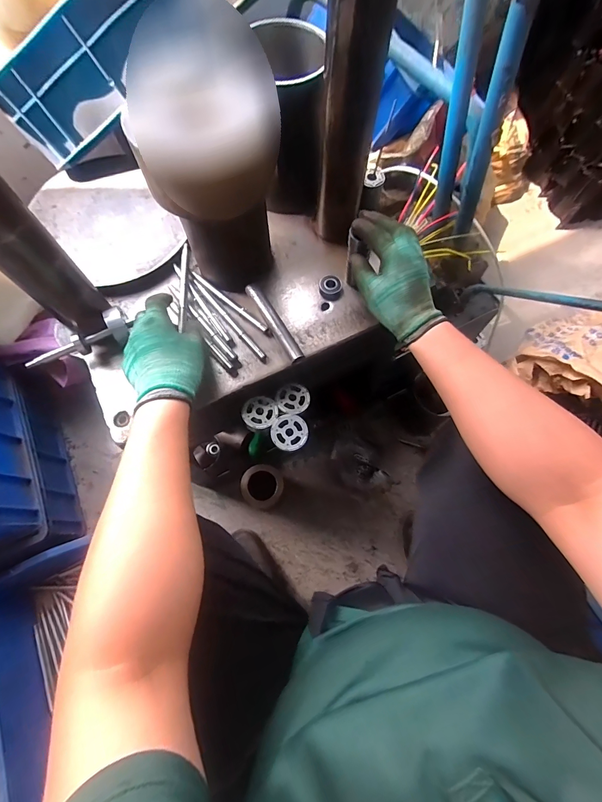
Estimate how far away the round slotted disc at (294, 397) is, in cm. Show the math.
Endpoints: (274, 398), (310, 398)
Real span ≈ 5.4 cm
Span in pixels = 310 - 274 = 36 px
Focal length ≈ 360 px
Depth = focal length × real span / span in pixels = 360 × 5.4 / 36 = 54.0 cm
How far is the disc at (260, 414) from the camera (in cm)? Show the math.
Endpoints: (241, 413), (278, 413)
Real span ≈ 5.5 cm
Span in pixels = 278 - 241 = 37 px
Depth = focal length × real span / span in pixels = 360 × 5.5 / 37 = 53.5 cm
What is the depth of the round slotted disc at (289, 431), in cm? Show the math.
Endpoints: (270, 433), (308, 433)
Real span ≈ 5.5 cm
Span in pixels = 308 - 270 = 38 px
Depth = focal length × real span / span in pixels = 360 × 5.5 / 38 = 52.1 cm
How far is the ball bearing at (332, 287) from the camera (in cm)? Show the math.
Endpoints: (330, 275), (330, 301)
Real span ≈ 3.9 cm
Span in pixels = 301 - 275 = 26 px
Depth = focal length × real span / span in pixels = 360 × 3.9 / 26 = 54.0 cm
